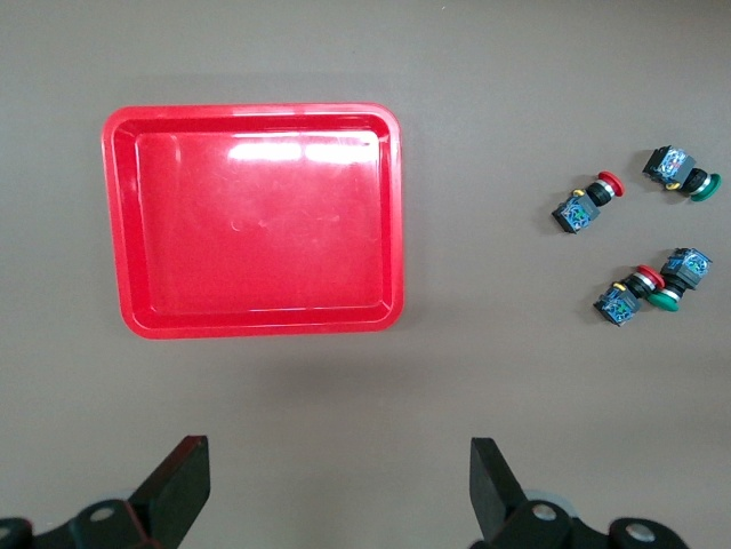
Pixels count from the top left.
the tray at (x=255, y=214) breadth: 13.2 in
